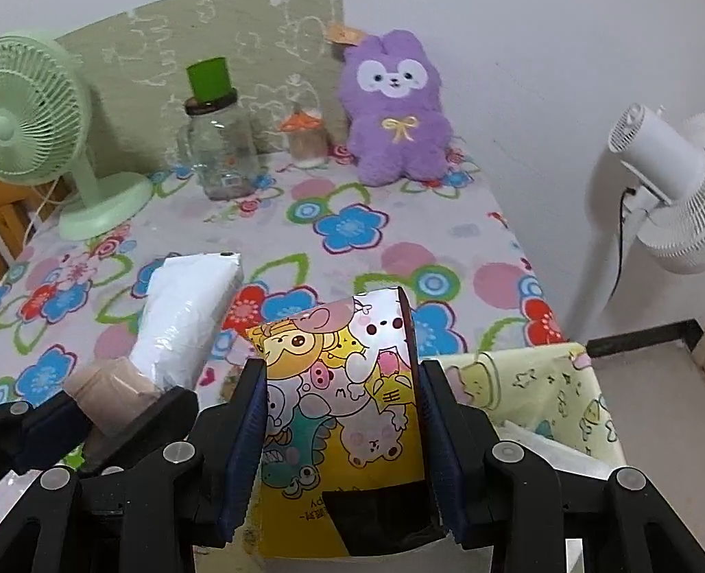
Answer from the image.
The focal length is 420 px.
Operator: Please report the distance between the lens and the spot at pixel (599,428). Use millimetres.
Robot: It's 172 mm away.
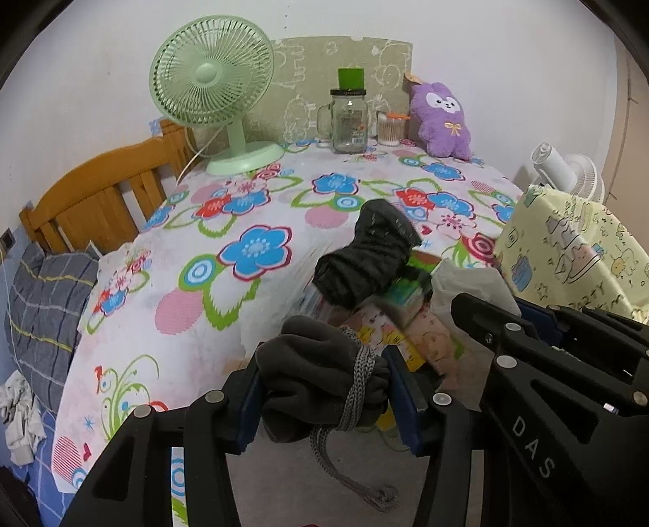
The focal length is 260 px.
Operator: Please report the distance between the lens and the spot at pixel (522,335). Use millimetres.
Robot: It's 70 mm away.
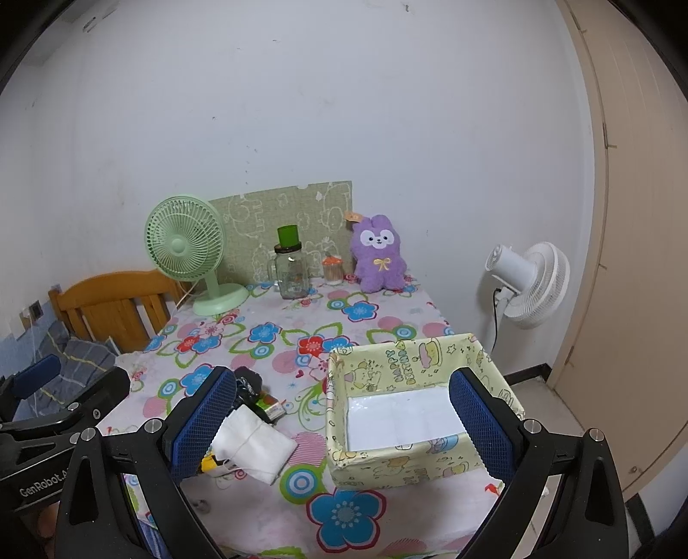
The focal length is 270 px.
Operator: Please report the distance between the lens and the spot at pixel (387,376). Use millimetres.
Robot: It's 339 mm away.
